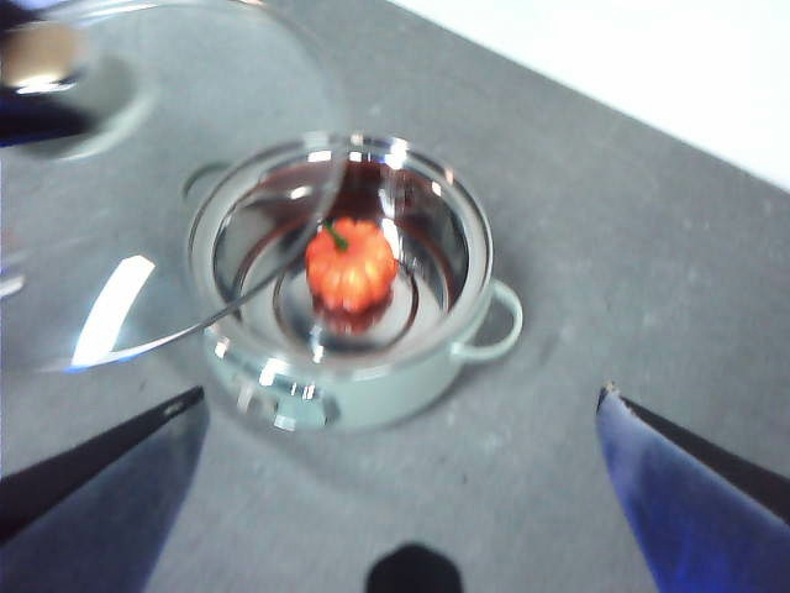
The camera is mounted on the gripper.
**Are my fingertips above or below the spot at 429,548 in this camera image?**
In the camera image, the fingertips are above the spot at 429,548.

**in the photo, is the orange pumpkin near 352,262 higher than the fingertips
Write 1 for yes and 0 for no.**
1.

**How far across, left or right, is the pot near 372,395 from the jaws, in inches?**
Around 0.9 in to the left.

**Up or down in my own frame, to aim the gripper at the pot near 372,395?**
To aim directly at the pot near 372,395, the end effector must shift, in its own frame, down.

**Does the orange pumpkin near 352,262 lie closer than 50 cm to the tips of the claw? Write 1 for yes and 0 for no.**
1

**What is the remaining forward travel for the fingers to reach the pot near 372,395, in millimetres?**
236 mm forward.

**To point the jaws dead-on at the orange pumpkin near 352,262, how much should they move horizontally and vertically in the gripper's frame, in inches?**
It's 1.7 in to the left and 2.6 in down in the gripper's frame.

